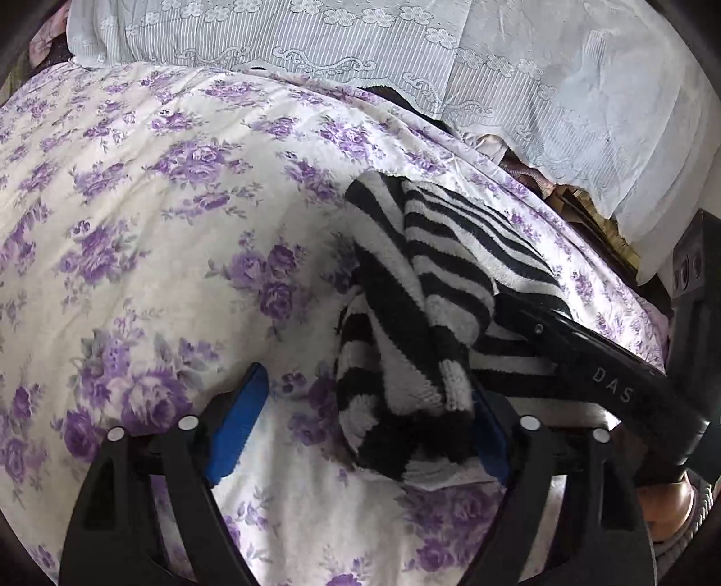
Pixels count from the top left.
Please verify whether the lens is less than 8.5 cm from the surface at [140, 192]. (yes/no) no
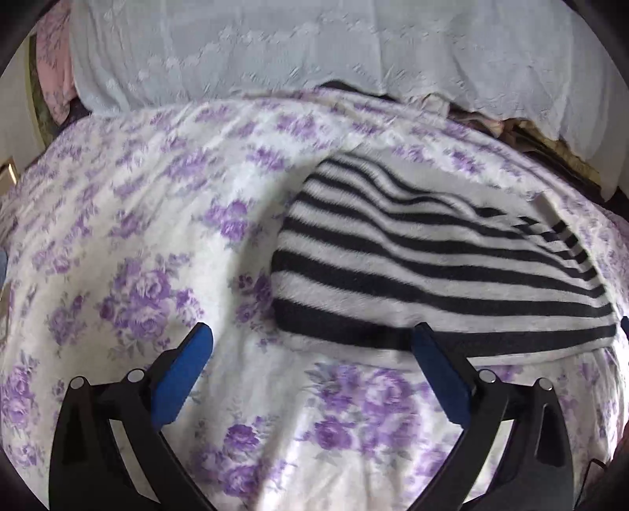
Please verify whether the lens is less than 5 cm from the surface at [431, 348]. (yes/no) no
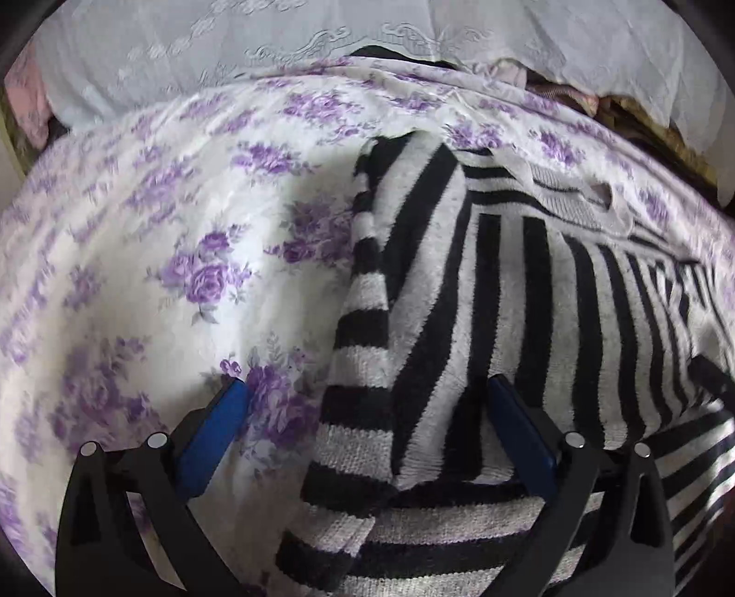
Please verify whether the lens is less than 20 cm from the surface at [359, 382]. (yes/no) yes
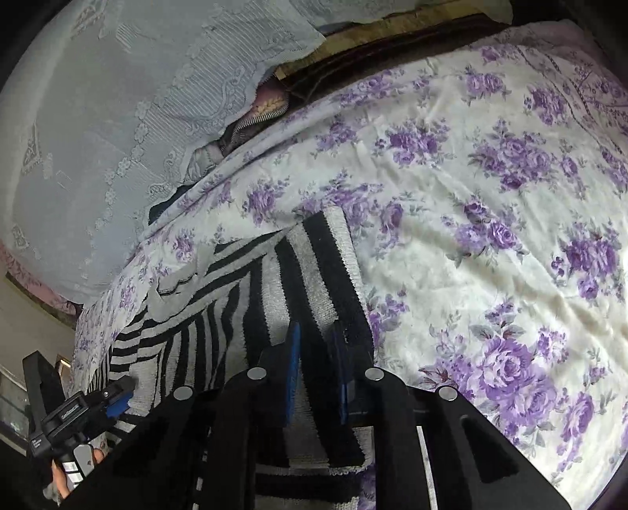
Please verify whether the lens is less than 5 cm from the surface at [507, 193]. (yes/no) no
